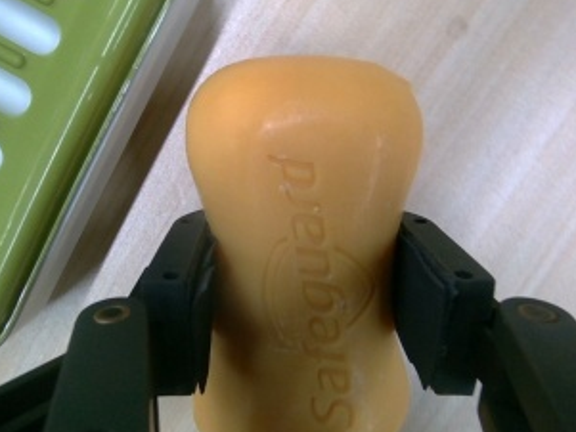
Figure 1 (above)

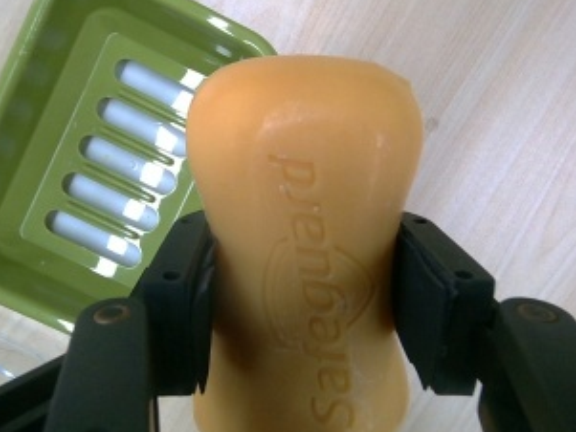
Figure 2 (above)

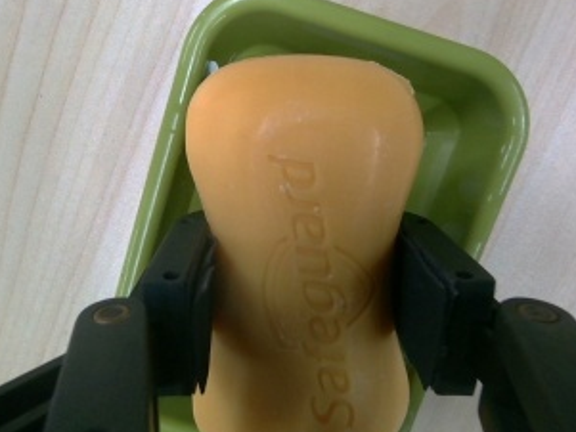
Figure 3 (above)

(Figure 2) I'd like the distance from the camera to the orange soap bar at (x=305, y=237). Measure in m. Roughly 0.079 m.
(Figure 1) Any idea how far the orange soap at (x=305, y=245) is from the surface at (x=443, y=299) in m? 0.025 m or so.
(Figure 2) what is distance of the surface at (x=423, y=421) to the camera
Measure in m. Close to 0.210 m.
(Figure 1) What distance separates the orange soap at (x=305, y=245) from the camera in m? Maybe 0.077 m.
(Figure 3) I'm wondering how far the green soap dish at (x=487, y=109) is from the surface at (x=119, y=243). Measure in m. Close to 0.124 m.
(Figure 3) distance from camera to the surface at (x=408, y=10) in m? Maybe 0.138 m.
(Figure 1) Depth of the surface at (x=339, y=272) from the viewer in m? The surface at (x=339, y=272) sits about 0.079 m away.
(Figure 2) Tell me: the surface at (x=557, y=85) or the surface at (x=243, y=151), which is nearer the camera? Looks like the surface at (x=243, y=151).
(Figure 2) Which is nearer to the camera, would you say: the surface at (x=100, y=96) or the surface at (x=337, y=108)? That's the surface at (x=337, y=108).
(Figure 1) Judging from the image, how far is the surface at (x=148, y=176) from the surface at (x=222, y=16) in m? ~0.050 m
